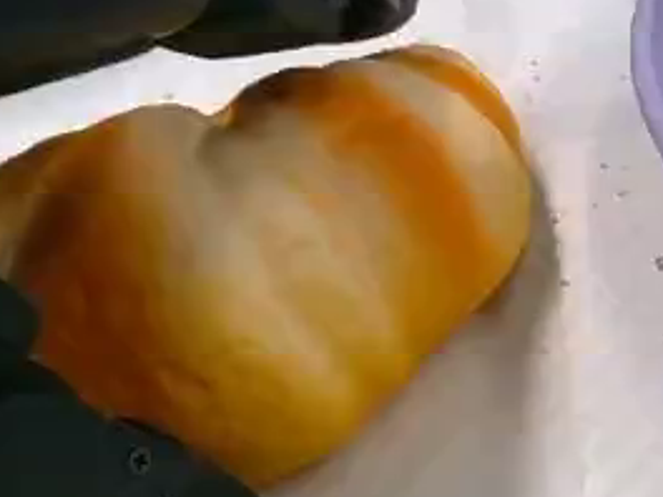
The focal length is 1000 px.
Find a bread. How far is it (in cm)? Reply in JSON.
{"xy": [257, 254], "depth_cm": 13.4}
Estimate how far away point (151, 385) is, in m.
0.13
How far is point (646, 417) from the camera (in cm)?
13.4
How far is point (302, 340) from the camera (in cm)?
13.4
